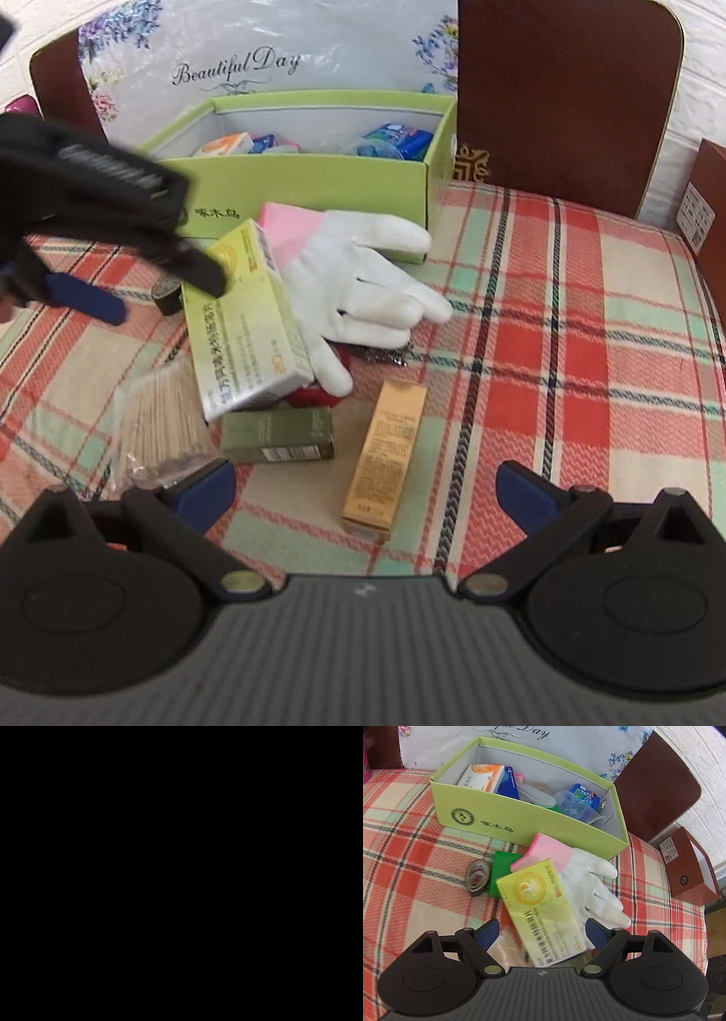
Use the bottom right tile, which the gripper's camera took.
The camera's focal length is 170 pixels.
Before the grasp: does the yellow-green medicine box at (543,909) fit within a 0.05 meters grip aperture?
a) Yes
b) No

b)

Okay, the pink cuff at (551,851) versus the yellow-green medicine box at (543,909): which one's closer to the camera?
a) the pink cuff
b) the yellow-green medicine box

b)

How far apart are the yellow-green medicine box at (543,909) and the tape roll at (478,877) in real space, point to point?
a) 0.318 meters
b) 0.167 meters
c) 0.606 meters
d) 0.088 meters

d)

